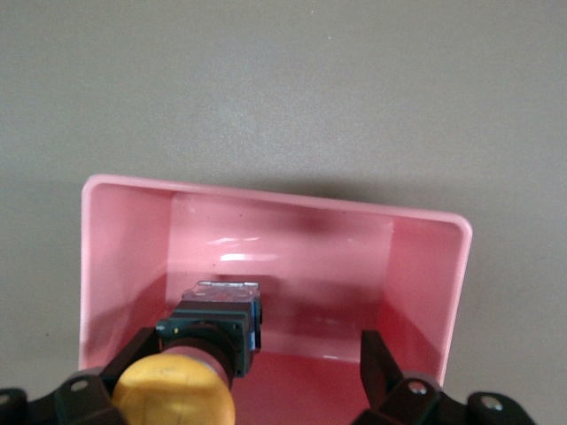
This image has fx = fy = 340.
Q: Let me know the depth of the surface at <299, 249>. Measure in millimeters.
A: Approx. 199 millimeters
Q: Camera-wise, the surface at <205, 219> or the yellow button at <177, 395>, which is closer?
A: The yellow button at <177, 395>
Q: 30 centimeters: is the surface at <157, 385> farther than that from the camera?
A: No
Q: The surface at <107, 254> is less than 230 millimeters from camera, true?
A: Yes
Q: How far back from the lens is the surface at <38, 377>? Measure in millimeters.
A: Approx. 215 millimeters
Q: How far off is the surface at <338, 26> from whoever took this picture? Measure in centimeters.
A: Approx. 18.4 centimeters
